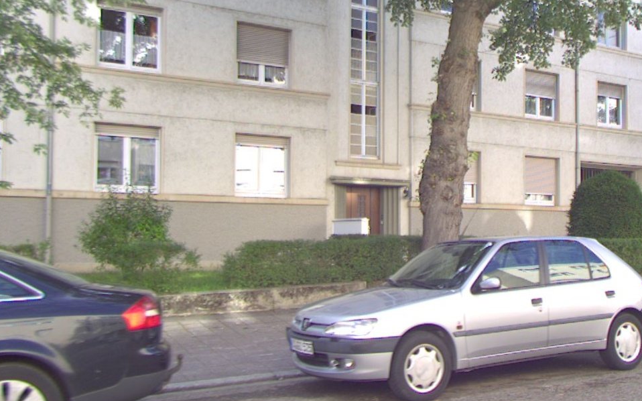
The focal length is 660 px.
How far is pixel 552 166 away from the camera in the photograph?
2346 centimetres

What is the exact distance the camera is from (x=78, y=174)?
673 inches

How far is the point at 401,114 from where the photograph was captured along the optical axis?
68.8 ft

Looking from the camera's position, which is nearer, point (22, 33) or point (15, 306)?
point (15, 306)

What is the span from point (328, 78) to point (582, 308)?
14.6 meters

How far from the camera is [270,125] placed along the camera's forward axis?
19.1 m

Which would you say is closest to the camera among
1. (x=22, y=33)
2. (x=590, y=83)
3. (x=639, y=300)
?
(x=639, y=300)

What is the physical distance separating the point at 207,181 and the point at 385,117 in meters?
6.01

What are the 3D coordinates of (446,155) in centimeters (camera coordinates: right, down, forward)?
(224, -77, 1156)

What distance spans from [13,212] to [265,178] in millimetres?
6492

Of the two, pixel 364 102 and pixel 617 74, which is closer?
pixel 364 102

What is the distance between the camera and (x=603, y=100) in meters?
24.8

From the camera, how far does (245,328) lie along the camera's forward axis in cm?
934

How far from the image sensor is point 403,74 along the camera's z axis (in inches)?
825

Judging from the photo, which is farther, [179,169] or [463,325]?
[179,169]

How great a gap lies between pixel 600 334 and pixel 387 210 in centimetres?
1435

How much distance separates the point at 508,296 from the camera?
606cm

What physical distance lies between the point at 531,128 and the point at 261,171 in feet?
32.9

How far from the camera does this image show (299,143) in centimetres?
1945

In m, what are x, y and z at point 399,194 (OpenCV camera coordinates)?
(2.52, -0.18, 20.84)

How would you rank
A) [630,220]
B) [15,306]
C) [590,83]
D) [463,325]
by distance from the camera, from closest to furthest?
[15,306] < [463,325] < [630,220] < [590,83]

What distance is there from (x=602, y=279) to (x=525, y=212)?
16.7m

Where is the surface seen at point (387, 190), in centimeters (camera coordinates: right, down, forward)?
(211, -32, 2080)
